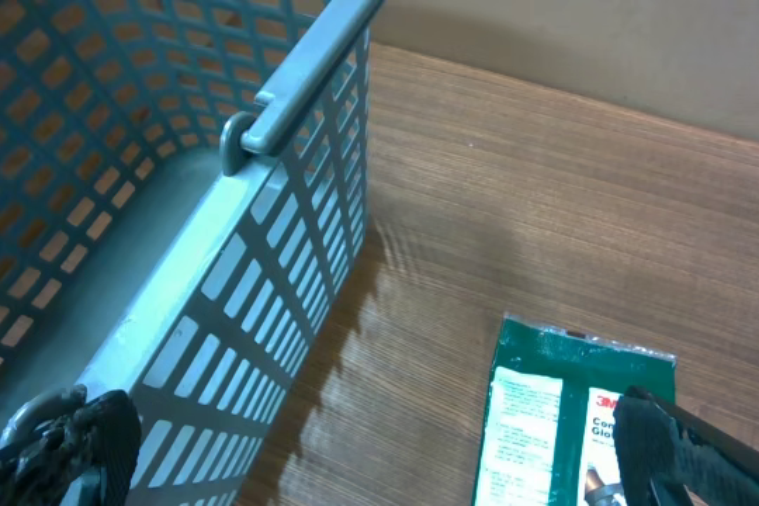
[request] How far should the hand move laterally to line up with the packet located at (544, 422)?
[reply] 12.8 cm right
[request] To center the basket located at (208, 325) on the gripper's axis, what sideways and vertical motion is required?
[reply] 6.6 cm left, then 3.3 cm down
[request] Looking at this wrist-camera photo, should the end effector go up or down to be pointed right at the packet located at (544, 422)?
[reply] down
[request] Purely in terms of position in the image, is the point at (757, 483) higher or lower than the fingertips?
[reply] lower
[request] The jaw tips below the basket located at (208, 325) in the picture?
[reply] yes
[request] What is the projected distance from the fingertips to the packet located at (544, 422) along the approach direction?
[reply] approximately 18.5 cm
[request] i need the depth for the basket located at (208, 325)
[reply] approximately 18.1 cm
